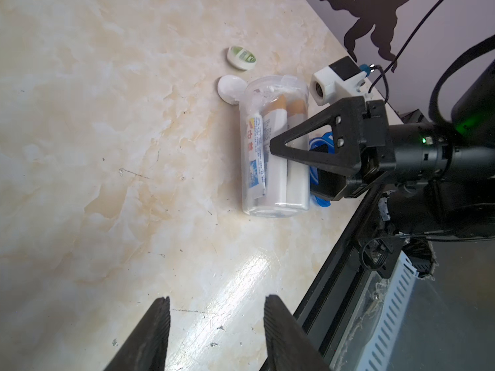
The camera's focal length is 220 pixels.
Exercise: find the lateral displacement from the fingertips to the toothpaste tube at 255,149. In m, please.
Right: 0.043 m.
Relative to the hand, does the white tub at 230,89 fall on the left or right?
Right.
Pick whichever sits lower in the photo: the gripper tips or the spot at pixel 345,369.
The spot at pixel 345,369.
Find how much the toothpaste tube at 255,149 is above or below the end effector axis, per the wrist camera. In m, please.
Up: 0.013 m.
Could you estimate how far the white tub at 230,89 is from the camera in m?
0.312 m.
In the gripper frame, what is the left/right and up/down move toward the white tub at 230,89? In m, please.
Right: 0.023 m / up: 0.060 m.
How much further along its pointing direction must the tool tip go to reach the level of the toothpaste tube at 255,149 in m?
0.166 m.
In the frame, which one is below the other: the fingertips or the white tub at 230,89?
The fingertips.
